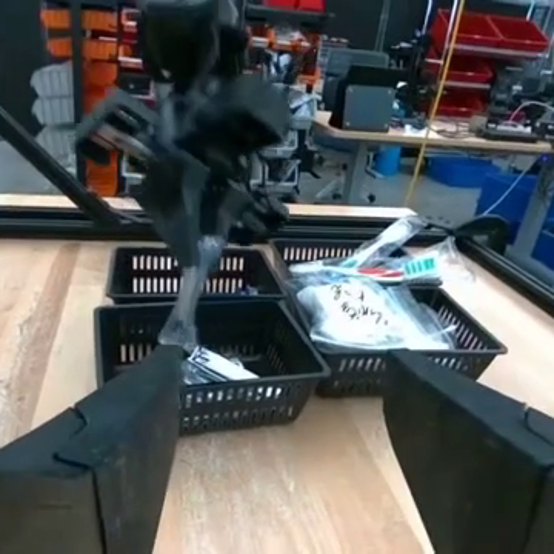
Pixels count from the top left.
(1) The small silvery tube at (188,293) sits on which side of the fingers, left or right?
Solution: Left, no doubt.
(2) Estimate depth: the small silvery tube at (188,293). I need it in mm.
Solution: Close to 344 millimetres.
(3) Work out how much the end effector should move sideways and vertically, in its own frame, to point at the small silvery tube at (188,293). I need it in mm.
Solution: Go 40 millimetres to the left and 75 millimetres down.
